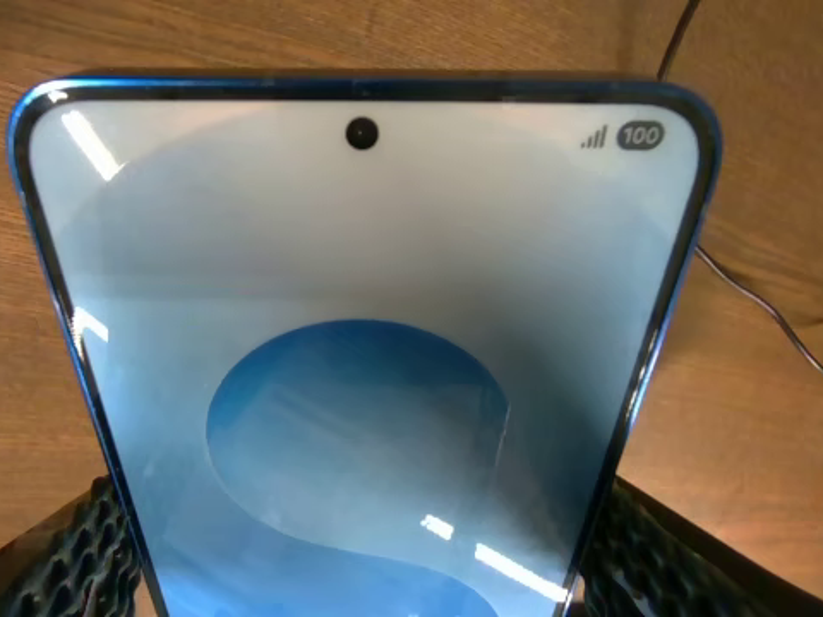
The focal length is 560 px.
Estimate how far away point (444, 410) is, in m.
0.078
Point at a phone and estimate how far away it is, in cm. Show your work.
Position in the image: (367, 257)
Endpoints: (69, 346), (659, 346)
Size in the image = 659 - 69 = 590 px
True size: about 7.7 cm
Distance = focal length * true size / size in the image = 560 * 7.7 / 590 = 7.3 cm
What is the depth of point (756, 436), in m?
0.470
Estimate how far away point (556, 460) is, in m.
0.082
